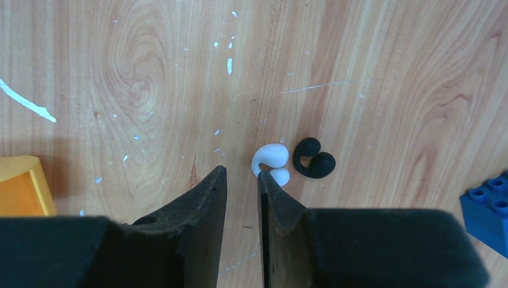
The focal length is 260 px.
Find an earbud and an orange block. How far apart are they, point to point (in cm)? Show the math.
Earbud: at (321, 166), depth ≈ 15.8 cm
Orange block: at (25, 195), depth ≈ 11.7 cm
Difference in the image plane ≈ 14.7 cm
Depth difference = 15.8 − 11.7 = 4.1 cm
Straight-line distance = √(difference in the image plane² + depth difference²) = √(14.7² + 4.1²) = 15.3 cm
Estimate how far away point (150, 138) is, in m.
0.146
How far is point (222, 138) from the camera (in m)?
0.153
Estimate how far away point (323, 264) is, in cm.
3.1
